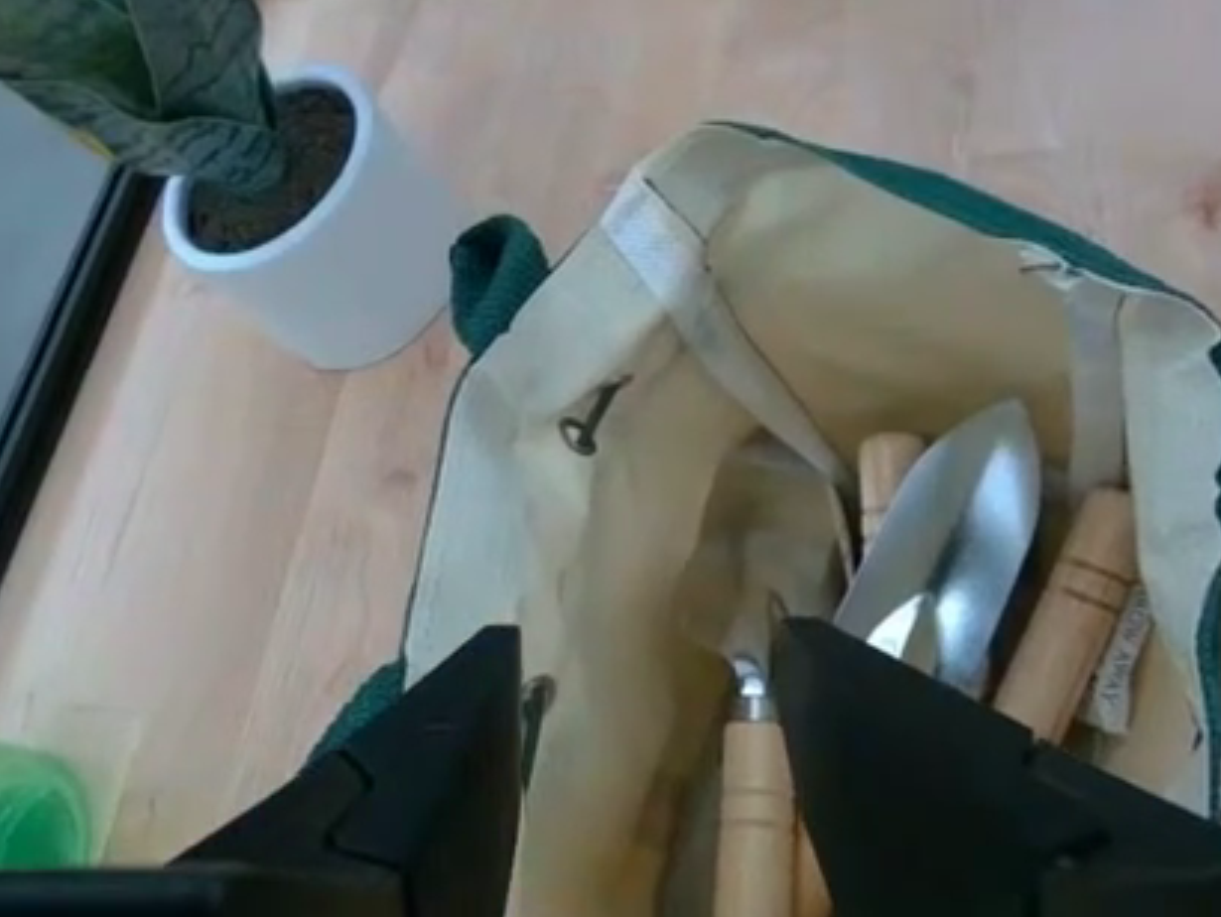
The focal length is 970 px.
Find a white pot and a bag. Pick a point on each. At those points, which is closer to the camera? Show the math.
White pot: pixel (343, 284), depth ≈ 35.3 cm
Bag: pixel (805, 299), depth ≈ 21.6 cm
Comparison: 21.6 < 35.3
Answer: bag
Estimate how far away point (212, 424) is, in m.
0.416
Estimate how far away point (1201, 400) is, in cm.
12.5
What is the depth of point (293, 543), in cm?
37.2
